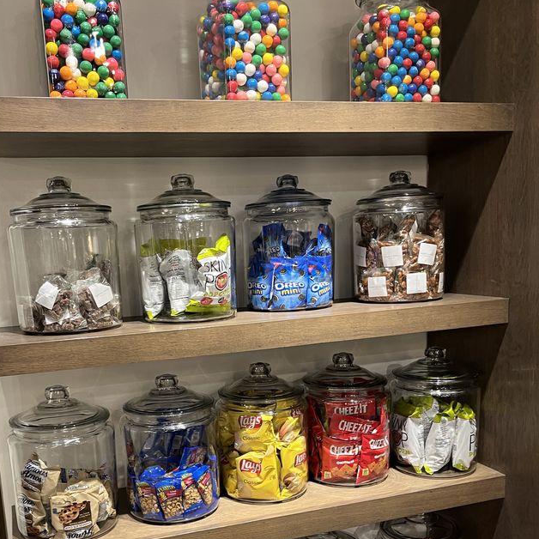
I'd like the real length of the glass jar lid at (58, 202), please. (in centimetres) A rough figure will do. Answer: 19
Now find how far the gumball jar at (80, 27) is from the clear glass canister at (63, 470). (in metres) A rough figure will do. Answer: 0.84
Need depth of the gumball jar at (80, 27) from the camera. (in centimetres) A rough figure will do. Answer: 175
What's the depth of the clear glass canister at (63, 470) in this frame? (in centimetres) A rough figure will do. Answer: 190
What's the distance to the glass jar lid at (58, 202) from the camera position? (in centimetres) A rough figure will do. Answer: 184
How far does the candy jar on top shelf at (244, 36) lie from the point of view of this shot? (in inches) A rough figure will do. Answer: 72
